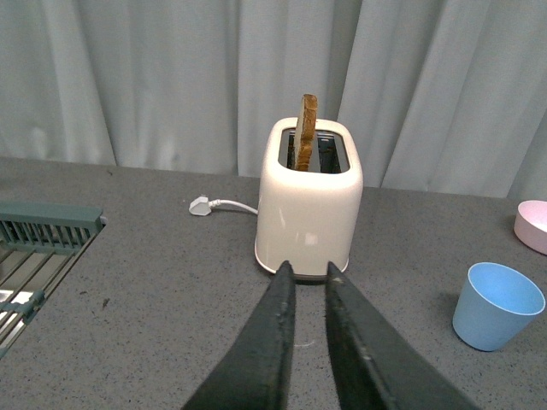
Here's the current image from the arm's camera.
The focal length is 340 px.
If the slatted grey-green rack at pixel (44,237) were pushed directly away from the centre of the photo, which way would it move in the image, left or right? left
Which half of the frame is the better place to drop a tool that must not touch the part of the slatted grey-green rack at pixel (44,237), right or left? right
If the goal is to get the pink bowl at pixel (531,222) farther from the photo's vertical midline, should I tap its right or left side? left
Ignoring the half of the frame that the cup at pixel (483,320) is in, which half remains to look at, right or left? left
